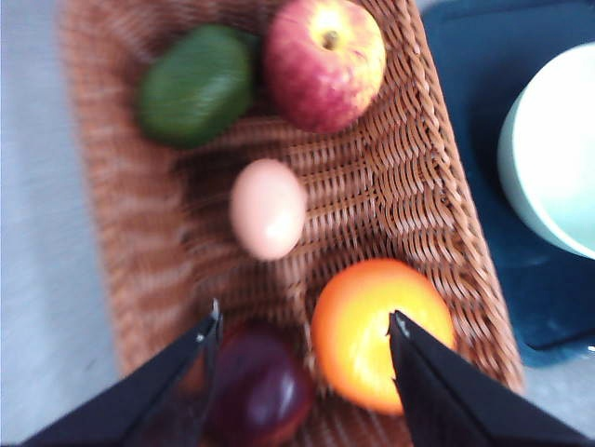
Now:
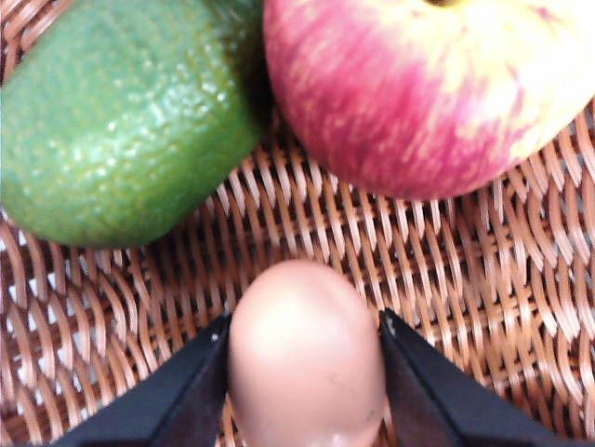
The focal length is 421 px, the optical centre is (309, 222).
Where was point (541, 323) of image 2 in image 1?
[380, 203]
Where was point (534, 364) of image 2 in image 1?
[377, 223]
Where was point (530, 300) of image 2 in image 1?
[374, 192]
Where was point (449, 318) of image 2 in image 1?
[338, 202]
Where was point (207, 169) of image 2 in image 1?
[231, 110]
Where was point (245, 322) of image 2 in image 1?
[246, 179]
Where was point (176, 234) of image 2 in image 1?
[200, 158]
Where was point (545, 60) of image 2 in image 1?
[358, 67]
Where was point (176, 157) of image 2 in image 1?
[223, 100]
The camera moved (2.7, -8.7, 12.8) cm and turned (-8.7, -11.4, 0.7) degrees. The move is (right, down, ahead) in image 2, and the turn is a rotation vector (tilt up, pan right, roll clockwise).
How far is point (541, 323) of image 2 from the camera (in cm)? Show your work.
In image 1: (380, 203)
Lens distortion: small
Without the rotation = (380, 203) rotated by (8.7, 11.4, -0.7) degrees = (472, 133)
Disparity in y = 133 - 323 = -190 px
Pixels from centre = 133 - 222 = -89 px
Depth = (focal length * move down - pixels from centre * move ahead) / disparity = (421 * (-8.7) - (-89) * 12.8) / (-190) = (-3662.7 - (-1139.2)) / (-190) = -2523.5 / (-190) = 13.3 cm
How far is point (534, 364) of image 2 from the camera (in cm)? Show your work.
In image 1: (377, 223)
Lens distortion: small
Without the rotation = (377, 223) rotated by (8.7, 11.4, -0.7) degrees = (468, 155)
Disparity in y = 155 - 364 = -209 px
Pixels from centre = 155 - 222 = -67 px
Depth = (focal length * move down - pixels from centre * move ahead) / disparity = (421 * (-8.7) - (-67) * 12.8) / (-209) = (-3662.7 - (-857.6)) / (-209) = -2805.1 / (-209) = 13.4 cm
